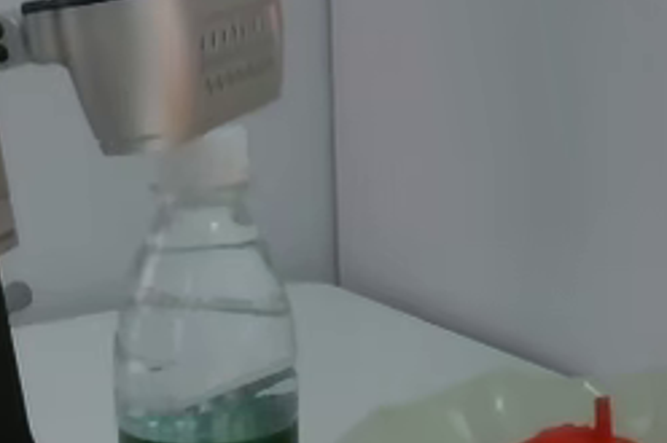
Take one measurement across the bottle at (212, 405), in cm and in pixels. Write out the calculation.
Real size ~ 5.8 cm
Edges: (116, 408), (297, 403)
Apparent size = sqrt((297 - 116)**2 + (408 - 403)**2) = 181 px
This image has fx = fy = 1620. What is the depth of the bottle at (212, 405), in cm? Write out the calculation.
Distance = focal length * real size / apparent size = 1620 * 5.8 / 181 = 51.9 cm
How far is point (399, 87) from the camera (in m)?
0.996
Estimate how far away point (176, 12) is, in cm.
41.0
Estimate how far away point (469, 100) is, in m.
0.927
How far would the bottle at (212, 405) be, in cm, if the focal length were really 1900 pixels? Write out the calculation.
Distance = focal length * real size / apparent size = 1900 * 5.8 / 181 = 60.9 cm
